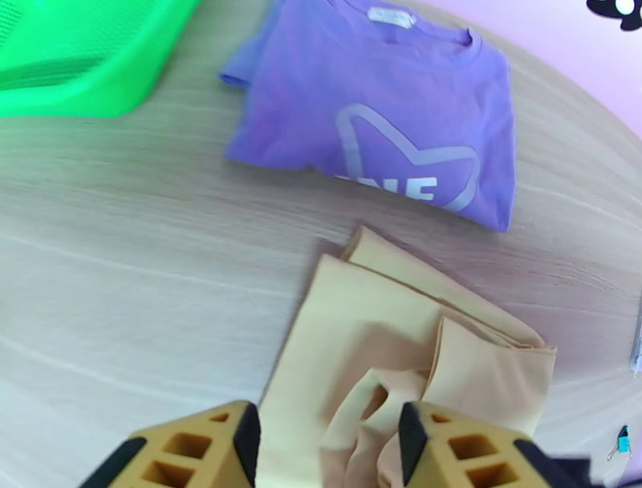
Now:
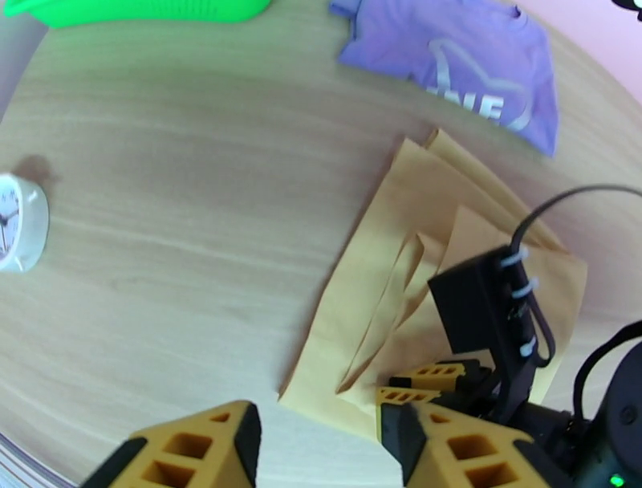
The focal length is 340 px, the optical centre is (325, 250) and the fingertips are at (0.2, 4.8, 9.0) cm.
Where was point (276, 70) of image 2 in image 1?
[159, 176]
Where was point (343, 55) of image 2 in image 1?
[228, 150]
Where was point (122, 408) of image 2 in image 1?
out of view
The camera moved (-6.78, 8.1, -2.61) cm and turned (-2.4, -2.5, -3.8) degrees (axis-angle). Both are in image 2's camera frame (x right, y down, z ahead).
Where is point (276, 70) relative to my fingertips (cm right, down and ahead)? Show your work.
Same point in image 1: (159, 176)
Lens distortion: too large to triangulate
Depth ≈ 25.5 cm
Right of the camera ≈ -4.2 cm
Down from the camera ≈ -15.3 cm
From the fingertips = (right, down, depth) - fingertips = (-4.2, -15.3, 25.5) - (0.2, 4.8, 9.0) = (-4.4, -20.1, 16.5) cm
Between the fingers? no
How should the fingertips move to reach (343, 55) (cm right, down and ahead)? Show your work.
Same point in image 1: (228, 150)
Lens distortion: too large to triangulate
Depth ≈ 24.9 cm
Right of the camera ≈ 1.5 cm
Down from the camera ≈ -16.4 cm
From the fingertips = (right, down, depth) - fingertips = (1.5, -16.4, 24.9) - (0.2, 4.8, 9.0) = (1.3, -21.2, 15.9) cm
Between the fingers? no
